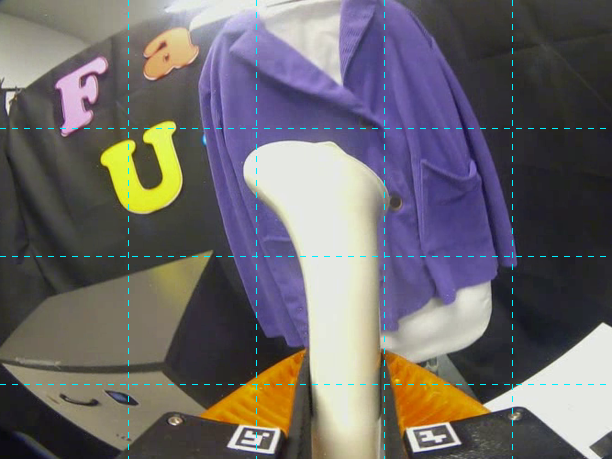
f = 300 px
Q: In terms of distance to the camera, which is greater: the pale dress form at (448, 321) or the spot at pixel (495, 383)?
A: the spot at pixel (495, 383)
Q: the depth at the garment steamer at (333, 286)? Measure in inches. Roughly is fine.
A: 5 inches
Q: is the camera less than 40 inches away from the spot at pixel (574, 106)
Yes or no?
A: yes
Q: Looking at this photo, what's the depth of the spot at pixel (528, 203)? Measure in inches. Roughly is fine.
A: 29 inches
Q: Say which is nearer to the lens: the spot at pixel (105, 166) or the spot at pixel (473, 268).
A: the spot at pixel (473, 268)
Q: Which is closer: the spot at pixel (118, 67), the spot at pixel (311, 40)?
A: the spot at pixel (311, 40)
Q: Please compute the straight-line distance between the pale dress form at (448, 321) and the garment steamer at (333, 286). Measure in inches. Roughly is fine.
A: 15 inches
